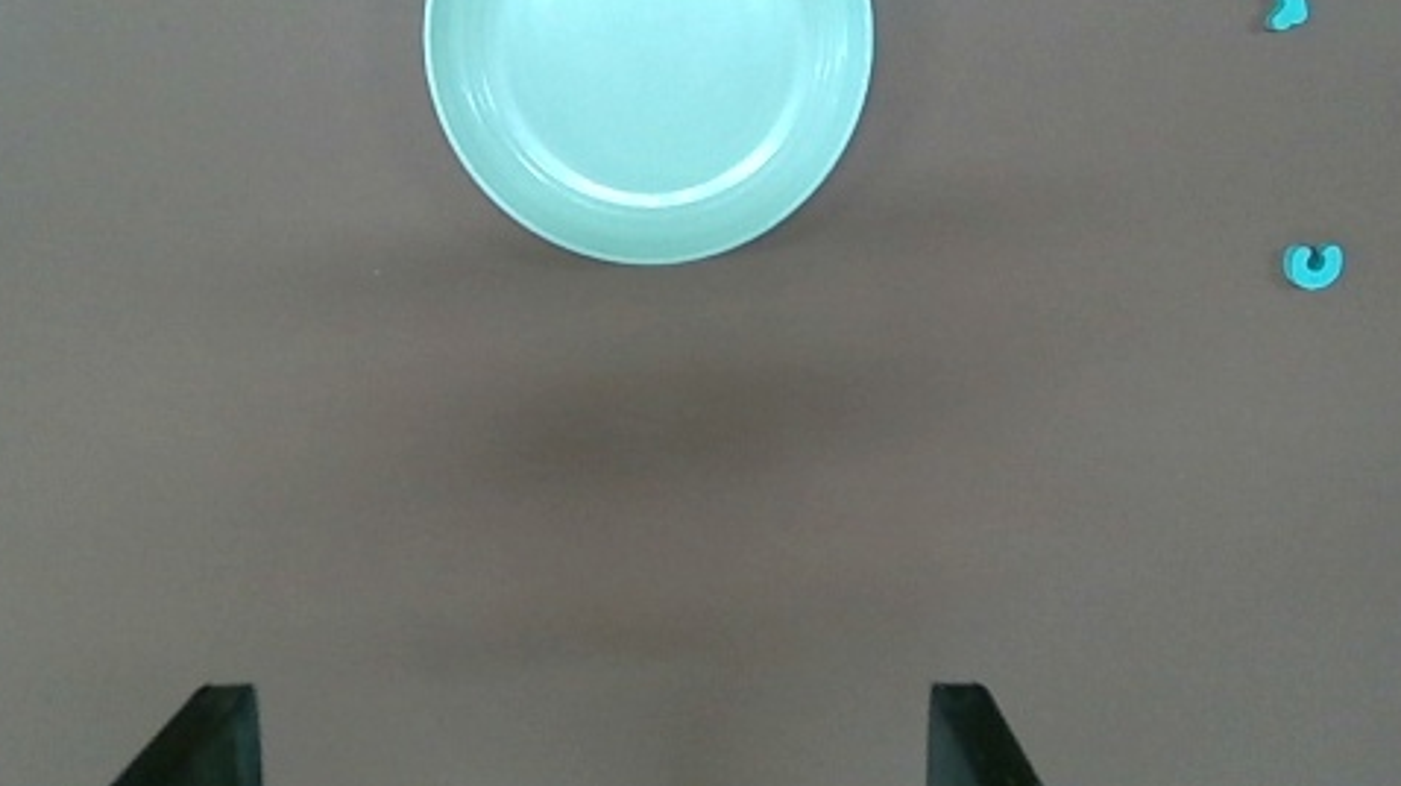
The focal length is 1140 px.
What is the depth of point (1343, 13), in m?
0.521
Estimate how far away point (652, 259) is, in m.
0.523
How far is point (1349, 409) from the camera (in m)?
0.568
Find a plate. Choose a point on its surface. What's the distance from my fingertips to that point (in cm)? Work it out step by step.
Where the fingertips would meet: pixel (597, 709), depth ≈ 16.4 cm
Plate: pixel (649, 19), depth ≈ 51.4 cm
Forward = object depth − fingertip depth = 51.4 − 16.4 = 35.0 cm
Right of the fingertips ≈ 0.2 cm
Down from the fingertips ≈ -18.0 cm
Distance = √(forward² + right² + down²) = √(35.0² + 0.2² + (-18.0)²) = 39.4 cm
